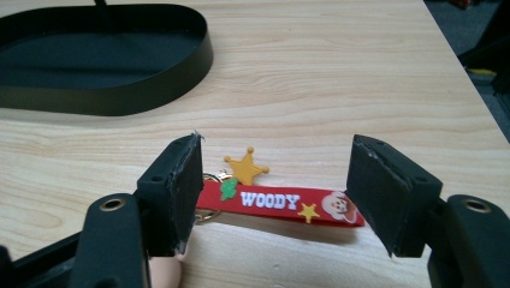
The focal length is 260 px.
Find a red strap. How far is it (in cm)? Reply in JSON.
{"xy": [314, 207], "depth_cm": 13.6}
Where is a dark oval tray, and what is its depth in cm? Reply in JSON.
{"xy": [105, 60], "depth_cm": 28.3}
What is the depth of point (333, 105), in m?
0.208
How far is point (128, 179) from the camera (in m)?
0.178
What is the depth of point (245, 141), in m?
0.192
